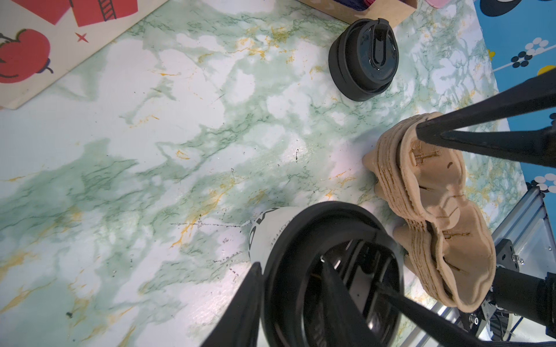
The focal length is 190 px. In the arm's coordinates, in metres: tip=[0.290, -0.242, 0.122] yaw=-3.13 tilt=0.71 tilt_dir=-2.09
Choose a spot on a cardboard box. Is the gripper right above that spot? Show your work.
Cardboard box: pixel (391, 13)
Spot straight below the gripper: (288, 272)
Error right in the image ≈ 0.178 m
Error up in the image ≈ 0.253 m
Image right, in the arm's axes = (cos(yaw), sin(yaw)) = (cos(-3.13), sin(-3.13)) = (-1.000, -0.012)
Image up, in the arm's axes = (-sin(yaw), cos(yaw)) = (0.012, -1.000)
Move = error right * image right + error up * image up = 0.178 * (-1.000, -0.012) + 0.253 * (0.012, -1.000) = (-0.175, -0.255) m
Target = tip + move = (0.290, -0.242) + (-0.175, -0.255) = (0.115, -0.497) m
Distance to move = sqrt((-0.175)^2 + (-0.255)^2) = 0.309 m
Lined up (within 0.02 m)? 0.309 >= 0.02, so no
